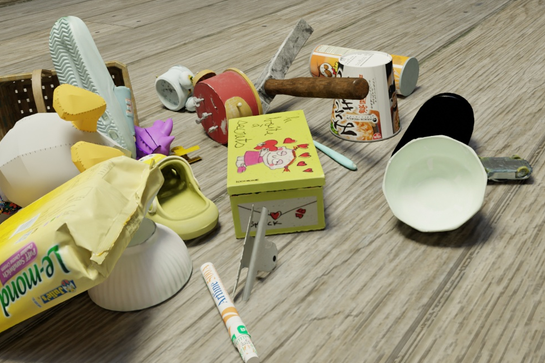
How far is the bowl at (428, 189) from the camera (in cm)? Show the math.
Edge pixels: (382, 183), (486, 183)
Physical size across the view ≈ 12.7 cm
Size in the image = 486 − 382 = 104 px
Focal length ≈ 510 px
Depth = focal length × physical size / size in the image = 510 × 12.7 / 104 = 62.3 cm
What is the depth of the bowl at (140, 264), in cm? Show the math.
Edge pixels: (170, 228), (108, 309)
Physical size across the view ≈ 11.4 cm
Size in the image = √((170 − 108)² + (309 − 228)²) = 102 px
Depth = focal length × physical size / size in the image = 510 × 11.4 / 102 = 57.0 cm
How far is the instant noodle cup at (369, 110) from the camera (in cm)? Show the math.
Edge pixels: (365, 51), (365, 141)
Physical size across the view ≈ 15.2 cm
Size in the image = 141 − 51 = 90 px
Depth = focal length × physical size / size in the image = 510 × 15.2 / 90 = 86.1 cm
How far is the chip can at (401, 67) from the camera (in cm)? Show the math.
Edge pixels: (309, 62), (418, 78)
Physical size across the view ≈ 22.3 cm
Size in the image = √((418 − 309)² + (78 − 62)²) = 110 px
Depth = focal length × physical size / size in the image = 510 × 22.3 / 110 = 103.4 cm
